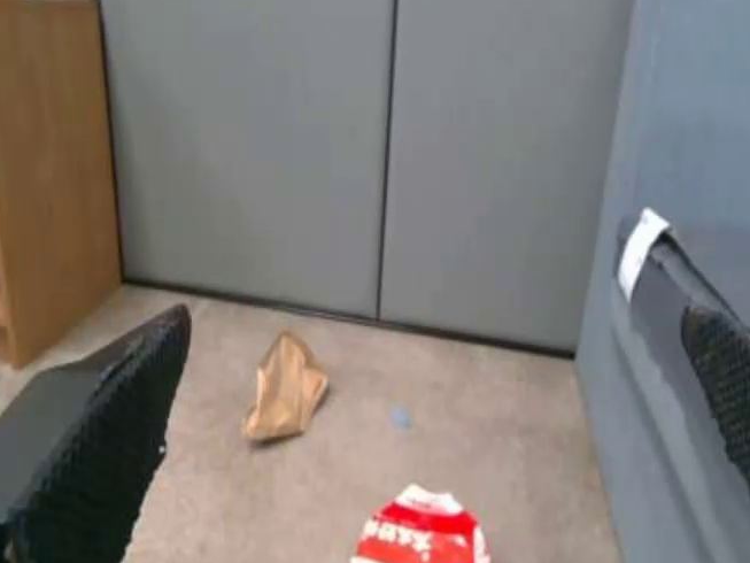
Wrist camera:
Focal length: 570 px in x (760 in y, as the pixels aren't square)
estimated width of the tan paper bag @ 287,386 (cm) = 11
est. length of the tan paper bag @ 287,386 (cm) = 19
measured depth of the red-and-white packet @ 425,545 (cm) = 70
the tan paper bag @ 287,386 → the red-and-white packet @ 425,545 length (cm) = 35
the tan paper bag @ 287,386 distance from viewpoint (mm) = 948
